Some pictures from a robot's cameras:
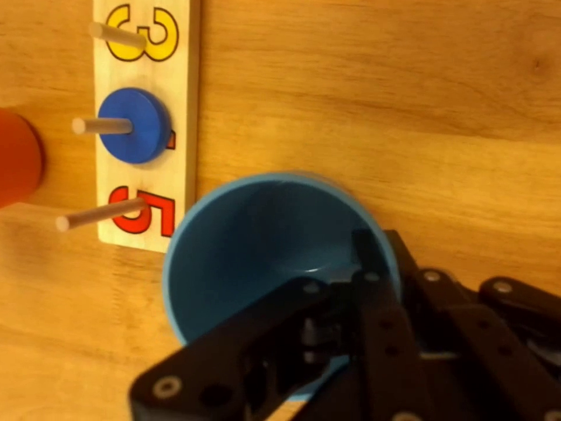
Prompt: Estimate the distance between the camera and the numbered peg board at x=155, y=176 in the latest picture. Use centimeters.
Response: 23.0 centimeters, roughly.

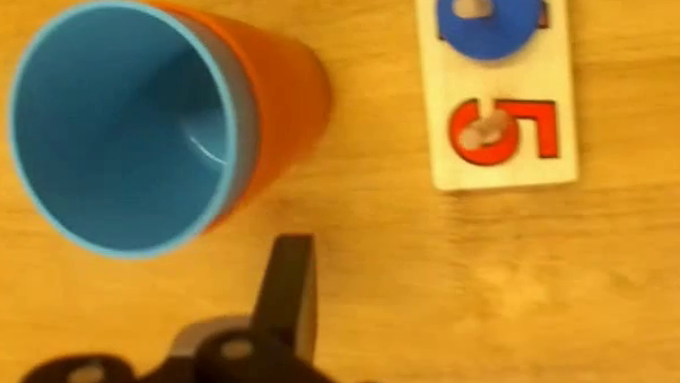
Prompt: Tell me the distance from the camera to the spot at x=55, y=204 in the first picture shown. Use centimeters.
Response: Depth: 26.9 centimeters.

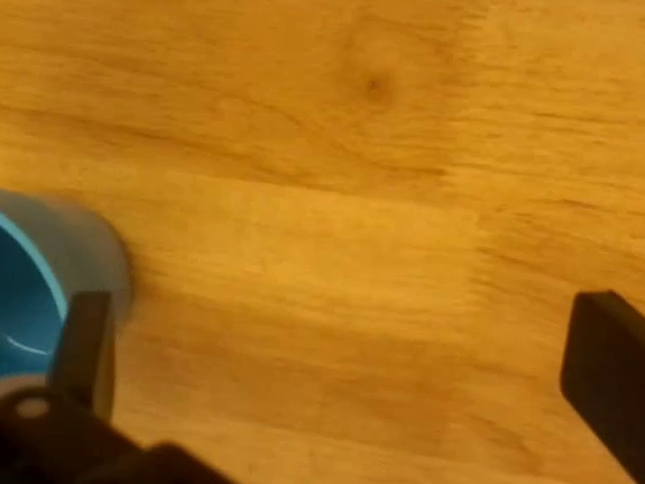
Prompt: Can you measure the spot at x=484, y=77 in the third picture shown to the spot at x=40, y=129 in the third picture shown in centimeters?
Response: It's about 13.5 centimeters.

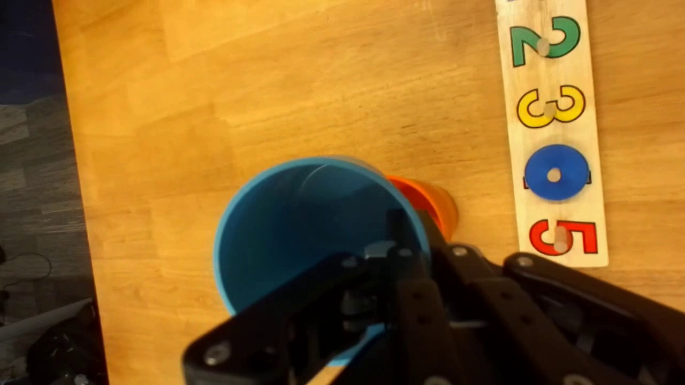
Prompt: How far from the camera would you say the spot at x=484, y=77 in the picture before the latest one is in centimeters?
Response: 24.9 centimeters or so.

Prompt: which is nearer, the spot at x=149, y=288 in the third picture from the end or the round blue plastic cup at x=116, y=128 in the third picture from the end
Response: Looks like the round blue plastic cup at x=116, y=128 in the third picture from the end.

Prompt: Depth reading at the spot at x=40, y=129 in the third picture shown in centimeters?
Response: 25.8 centimeters from the camera.

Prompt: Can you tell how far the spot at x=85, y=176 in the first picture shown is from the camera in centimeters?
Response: Roughly 25.9 centimeters.

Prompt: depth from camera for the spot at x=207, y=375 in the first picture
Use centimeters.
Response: Maybe 8.8 centimeters.

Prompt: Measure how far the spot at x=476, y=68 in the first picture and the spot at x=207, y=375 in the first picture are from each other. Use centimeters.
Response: That's roughly 16.9 centimeters.

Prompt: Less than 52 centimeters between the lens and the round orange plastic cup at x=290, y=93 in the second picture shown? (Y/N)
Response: Y

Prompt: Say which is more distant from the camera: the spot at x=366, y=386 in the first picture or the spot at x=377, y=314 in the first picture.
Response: I'd go with the spot at x=377, y=314 in the first picture.

